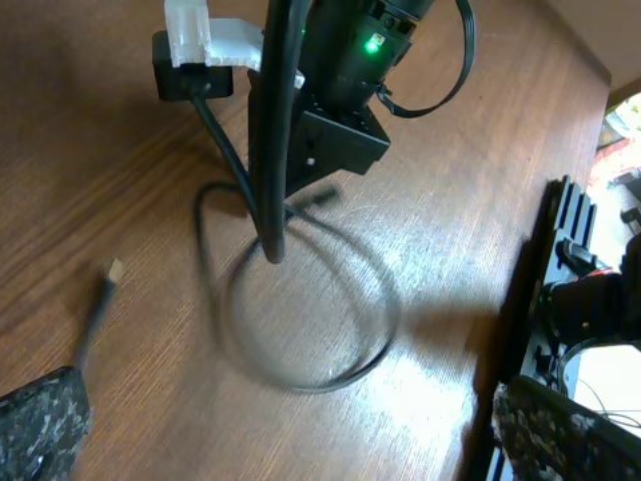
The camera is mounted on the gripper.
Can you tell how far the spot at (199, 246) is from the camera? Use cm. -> Roughly 30.0cm.
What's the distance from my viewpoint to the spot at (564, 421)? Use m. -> Roughly 0.077m.
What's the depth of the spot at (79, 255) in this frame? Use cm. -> Roughly 26.0cm.
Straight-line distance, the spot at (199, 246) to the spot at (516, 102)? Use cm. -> Roughly 47.0cm.
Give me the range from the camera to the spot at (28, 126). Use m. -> Roughly 0.268m.
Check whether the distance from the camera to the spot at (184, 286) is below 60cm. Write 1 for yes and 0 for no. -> 1
